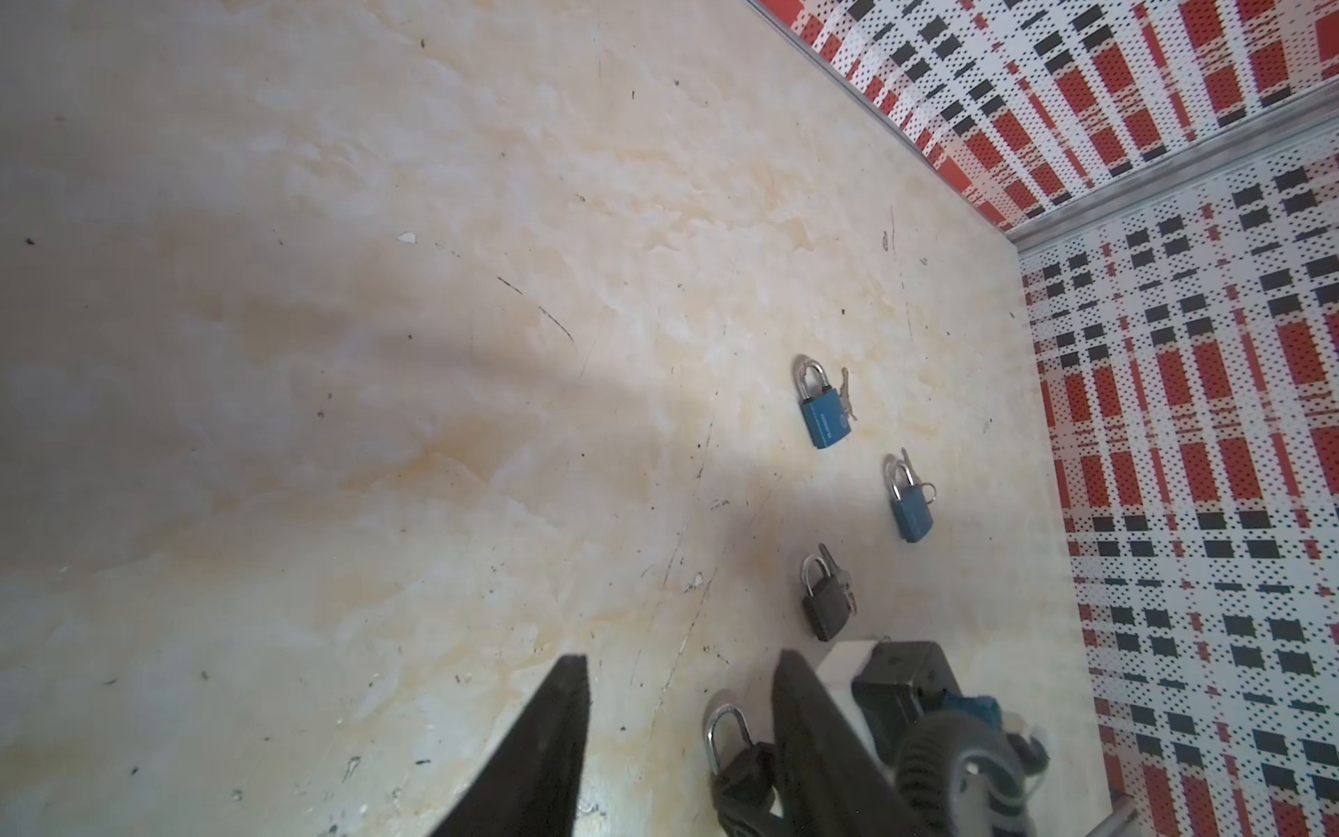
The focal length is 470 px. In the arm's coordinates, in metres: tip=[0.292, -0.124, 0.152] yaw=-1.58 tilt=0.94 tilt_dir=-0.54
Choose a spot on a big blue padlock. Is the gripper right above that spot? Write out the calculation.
Big blue padlock: at (825, 408)
Where the gripper would land: (486, 627)
Error right in the picture ≈ 0.224 m
Error up in the picture ≈ 0.130 m
Picture right, in the arm's axes = (cos(yaw), sin(yaw)) = (cos(-1.58), sin(-1.58)) = (-0.009, -1.000)
Picture up, in the arm's axes = (-sin(yaw), cos(yaw)) = (1.000, -0.009)
Move = error right × picture right + error up × picture up = 0.224 × (-0.009, -1.000) + 0.130 × (1.000, -0.009) = (0.128, -0.225) m
New position = tip + move = (0.292, -0.124) + (0.128, -0.225) = (0.420, -0.349) m
Distance to move = √(0.128² + (-0.225)²) = 0.259 m
Lined up (within 0.02 m)? 0.259 ≥ 0.02, so no
